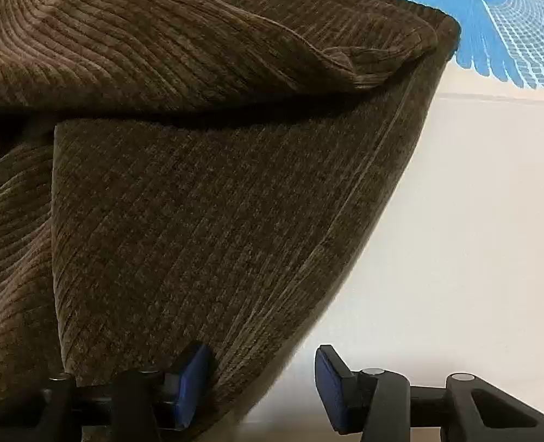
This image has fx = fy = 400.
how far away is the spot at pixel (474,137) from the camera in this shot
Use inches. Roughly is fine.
9 inches
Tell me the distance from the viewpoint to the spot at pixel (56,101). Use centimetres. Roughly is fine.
18 centimetres
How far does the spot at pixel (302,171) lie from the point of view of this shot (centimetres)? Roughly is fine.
19 centimetres
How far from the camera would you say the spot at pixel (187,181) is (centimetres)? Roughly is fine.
18 centimetres
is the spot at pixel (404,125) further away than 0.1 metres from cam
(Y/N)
Y
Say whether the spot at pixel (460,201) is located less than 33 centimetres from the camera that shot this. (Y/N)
Y
